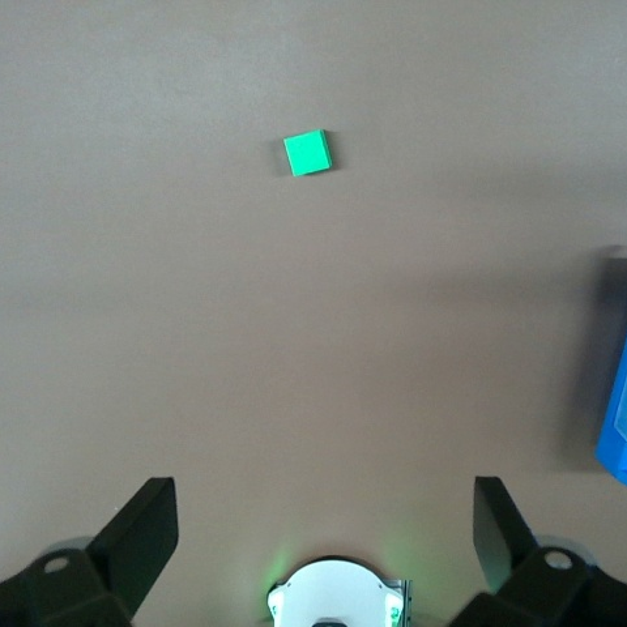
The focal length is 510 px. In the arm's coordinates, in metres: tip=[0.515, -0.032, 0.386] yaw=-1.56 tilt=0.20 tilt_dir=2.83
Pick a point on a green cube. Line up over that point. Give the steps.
Green cube: pixel (308, 153)
Going straight down, the gripper lands at: (371, 277)
Offset right in the image ≈ -0.053 m
Offset up in the image ≈ 0.124 m
Image right, in the arm's axes = (cos(yaw), sin(yaw)) = (cos(-1.56), sin(-1.56)) = (0.011, -1.000)
Image up, in the arm's axes = (-sin(yaw), cos(yaw)) = (1.000, 0.011)
Move = offset right × image right + offset up × image up = -0.053 × (0.011, -1.000) + 0.124 × (1.000, 0.011) = (0.123, 0.054) m
Goal = tip + move = (0.515, -0.032) + (0.123, 0.054) = (0.638, 0.022) m
Length of the move = √(0.123² + 0.054²) = 0.134 m
Lined up before the move (within 0.02 m)? 0.134 ≥ 0.02, so no
